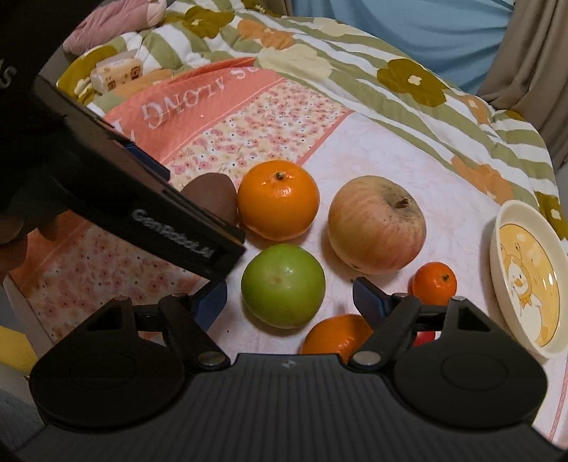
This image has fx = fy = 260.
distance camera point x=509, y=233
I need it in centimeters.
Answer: I'd estimate 23.9 centimeters.
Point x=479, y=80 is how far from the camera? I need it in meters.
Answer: Looks like 0.977 meters.
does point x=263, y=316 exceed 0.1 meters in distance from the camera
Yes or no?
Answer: Yes
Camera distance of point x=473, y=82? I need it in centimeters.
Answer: Estimated at 100.3 centimeters.
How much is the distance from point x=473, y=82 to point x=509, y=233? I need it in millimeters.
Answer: Roughly 1286 millimeters.
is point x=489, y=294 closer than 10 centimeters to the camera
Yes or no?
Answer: No
